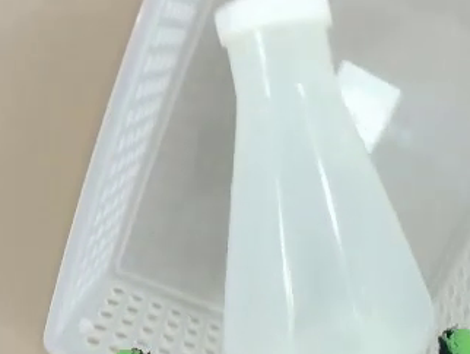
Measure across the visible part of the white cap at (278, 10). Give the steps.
Physical size ≈ 4.9 cm
Opposite edges: (216, 23), (327, 1)
Size in the image = √((327 − 216)² + (23 − 1)²) = 113 px
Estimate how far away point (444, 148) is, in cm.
28.2
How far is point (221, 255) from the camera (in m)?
0.302
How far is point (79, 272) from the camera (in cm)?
23.0
